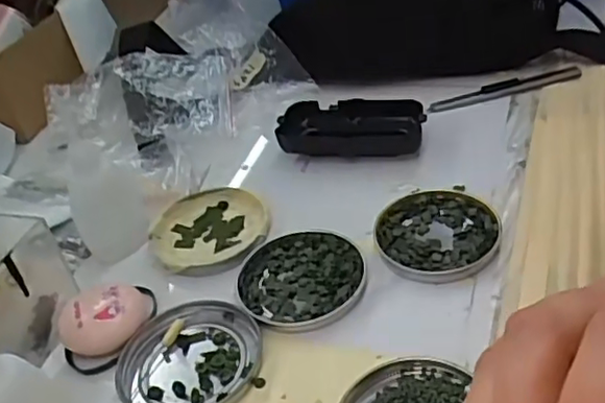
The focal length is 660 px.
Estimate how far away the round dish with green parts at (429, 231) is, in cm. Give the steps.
Endpoints: (373, 236), (500, 236)
Actual size ≈ 8.1 cm
Size in the image = 500 − 373 = 127 px
Depth = focal length × actual size / size in the image = 660 × 8.1 / 127 = 42.1 cm
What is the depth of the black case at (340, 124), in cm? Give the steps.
Endpoints: (275, 128), (422, 127)
Actual size ≈ 11.3 cm
Size in the image = √((422 − 275)² + (128 − 127)²) = 147 px
Depth = focal length × actual size / size in the image = 660 × 11.3 / 147 = 50.7 cm
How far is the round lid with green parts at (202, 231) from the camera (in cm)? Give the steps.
Endpoints: (150, 248), (269, 214)
Actual size ≈ 8.6 cm
Size in the image = √((269 − 150)² + (248 − 214)²) = 124 px
Depth = focal length × actual size / size in the image = 660 × 8.6 / 124 = 45.8 cm
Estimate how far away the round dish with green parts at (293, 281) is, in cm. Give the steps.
Endpoints: (236, 281), (366, 281)
Actual size ≈ 8.0 cm
Size in the image = 366 − 236 = 130 px
Depth = focal length × actual size / size in the image = 660 × 8.0 / 130 = 40.6 cm
